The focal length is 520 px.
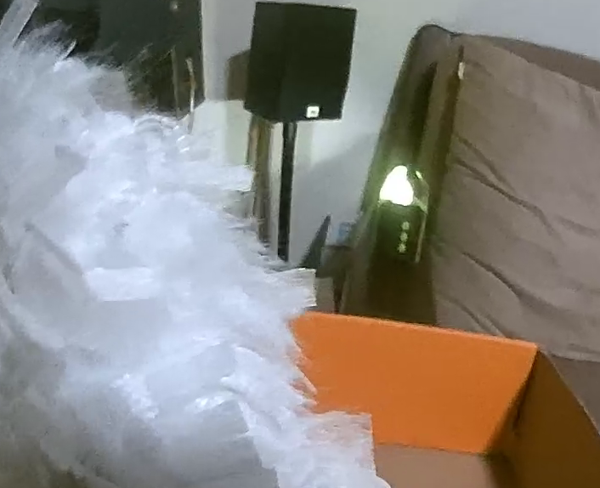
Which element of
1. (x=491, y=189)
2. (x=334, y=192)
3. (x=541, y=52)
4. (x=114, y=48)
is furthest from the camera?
(x=334, y=192)

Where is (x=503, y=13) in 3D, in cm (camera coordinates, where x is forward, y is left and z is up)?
(98.9, -39.6, 51.9)

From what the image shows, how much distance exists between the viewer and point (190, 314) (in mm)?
80

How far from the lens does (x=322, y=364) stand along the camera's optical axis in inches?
12.77

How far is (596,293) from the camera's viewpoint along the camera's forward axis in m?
0.750

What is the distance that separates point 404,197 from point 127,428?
580 millimetres

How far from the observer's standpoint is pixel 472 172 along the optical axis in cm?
81.6

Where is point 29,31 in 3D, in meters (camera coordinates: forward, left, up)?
(0.076, 0.047, 0.039)

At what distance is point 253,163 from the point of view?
117.1cm

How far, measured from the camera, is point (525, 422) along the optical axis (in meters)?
0.309

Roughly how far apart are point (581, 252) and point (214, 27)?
2.836ft

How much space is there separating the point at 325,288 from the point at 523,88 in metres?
0.478

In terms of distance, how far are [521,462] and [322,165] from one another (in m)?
0.916

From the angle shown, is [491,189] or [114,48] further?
[491,189]

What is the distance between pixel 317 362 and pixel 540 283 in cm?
56.2

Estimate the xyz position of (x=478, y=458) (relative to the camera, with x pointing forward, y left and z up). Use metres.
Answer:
(0.329, -0.125, -0.150)

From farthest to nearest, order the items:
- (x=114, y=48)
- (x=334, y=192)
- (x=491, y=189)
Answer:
(x=334, y=192)
(x=491, y=189)
(x=114, y=48)

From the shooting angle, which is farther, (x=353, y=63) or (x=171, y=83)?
(x=353, y=63)

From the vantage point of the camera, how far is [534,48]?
88.9cm

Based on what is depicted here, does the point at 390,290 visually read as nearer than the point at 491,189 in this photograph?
Yes

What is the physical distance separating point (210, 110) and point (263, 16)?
28.8cm

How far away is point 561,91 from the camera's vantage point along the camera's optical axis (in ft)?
2.679

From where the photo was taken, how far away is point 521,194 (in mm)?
784
